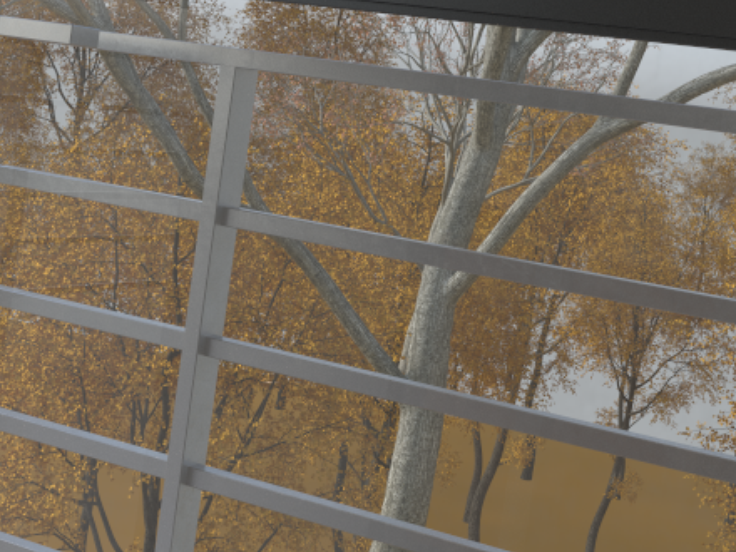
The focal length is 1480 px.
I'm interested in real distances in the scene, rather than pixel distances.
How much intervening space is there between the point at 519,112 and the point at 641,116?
37219 millimetres

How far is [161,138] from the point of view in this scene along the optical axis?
13.7 meters

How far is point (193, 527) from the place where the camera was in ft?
20.0

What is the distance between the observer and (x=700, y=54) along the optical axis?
10.6ft

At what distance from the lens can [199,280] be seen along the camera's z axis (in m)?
6.12

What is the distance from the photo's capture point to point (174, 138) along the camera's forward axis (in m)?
13.6

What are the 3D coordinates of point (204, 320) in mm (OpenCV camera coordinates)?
(-667, 176, 6189)

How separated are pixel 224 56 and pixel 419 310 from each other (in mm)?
8154

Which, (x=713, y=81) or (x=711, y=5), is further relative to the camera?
(x=713, y=81)

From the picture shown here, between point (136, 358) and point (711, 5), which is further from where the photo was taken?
point (136, 358)

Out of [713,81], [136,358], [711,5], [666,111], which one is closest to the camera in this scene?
[711,5]

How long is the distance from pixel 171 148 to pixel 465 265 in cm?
812

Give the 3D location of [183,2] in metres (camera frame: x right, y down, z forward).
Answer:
(-1.74, -2.56, 13.83)

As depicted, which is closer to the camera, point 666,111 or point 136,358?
point 666,111

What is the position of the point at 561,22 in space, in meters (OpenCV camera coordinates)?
(0.16, -0.21, 1.19)

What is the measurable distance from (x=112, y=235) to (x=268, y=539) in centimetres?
866

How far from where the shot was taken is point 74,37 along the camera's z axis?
21.0 ft

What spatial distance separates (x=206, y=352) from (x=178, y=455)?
44cm

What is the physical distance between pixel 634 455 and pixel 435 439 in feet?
30.5

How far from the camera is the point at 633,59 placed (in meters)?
13.0

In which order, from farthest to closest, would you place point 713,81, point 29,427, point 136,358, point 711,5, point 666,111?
point 136,358
point 713,81
point 29,427
point 666,111
point 711,5

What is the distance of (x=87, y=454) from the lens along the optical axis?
623cm

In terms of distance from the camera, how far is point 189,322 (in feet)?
20.5
